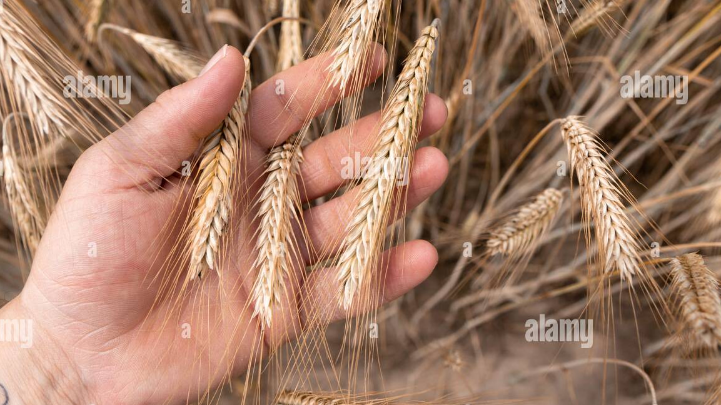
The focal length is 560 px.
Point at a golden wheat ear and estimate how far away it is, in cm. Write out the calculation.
Position in the image: (384, 169)
Endpoints: (342, 305), (436, 20)
Size in pixels = sqrt((436 - 342)**2 + (305 - 20)**2) = 300 px
True size ~ 10.3 cm
Depth = focal length * true size / size in pixels = 560 * 10.3 / 300 = 19.2 cm
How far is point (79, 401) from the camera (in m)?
0.231
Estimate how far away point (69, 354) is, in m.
0.227
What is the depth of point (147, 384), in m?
0.233
